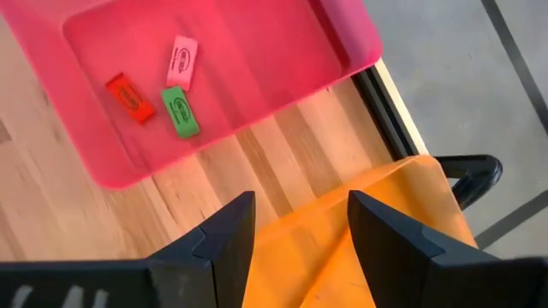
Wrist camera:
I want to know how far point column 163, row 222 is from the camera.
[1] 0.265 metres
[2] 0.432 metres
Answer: [1] 0.265 metres
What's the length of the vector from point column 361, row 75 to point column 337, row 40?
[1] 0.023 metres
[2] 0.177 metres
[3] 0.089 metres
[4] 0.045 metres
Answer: [4] 0.045 metres
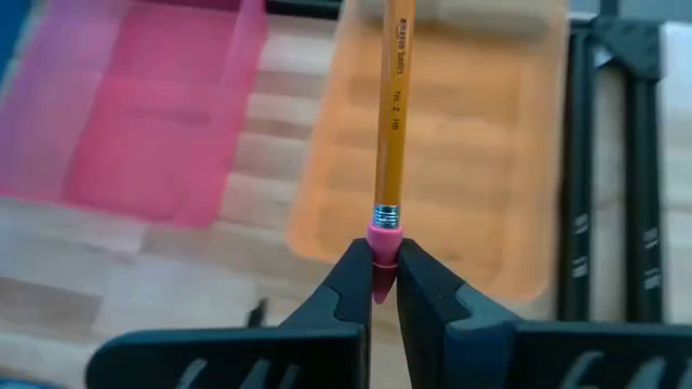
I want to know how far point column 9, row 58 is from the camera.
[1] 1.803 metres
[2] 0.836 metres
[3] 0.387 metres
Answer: [3] 0.387 metres
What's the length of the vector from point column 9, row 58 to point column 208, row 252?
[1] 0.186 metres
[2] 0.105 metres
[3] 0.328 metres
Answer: [3] 0.328 metres
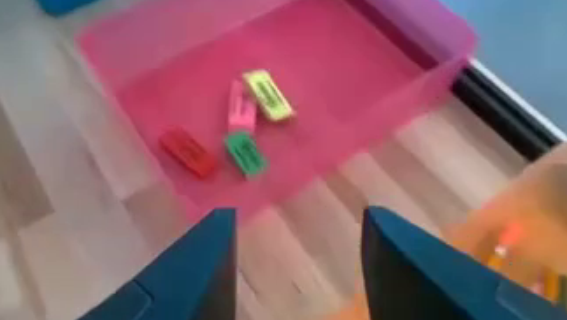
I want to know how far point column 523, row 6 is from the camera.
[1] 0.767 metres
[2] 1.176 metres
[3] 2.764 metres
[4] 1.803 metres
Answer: [4] 1.803 metres
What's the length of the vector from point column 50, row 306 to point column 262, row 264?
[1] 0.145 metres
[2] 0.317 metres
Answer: [1] 0.145 metres
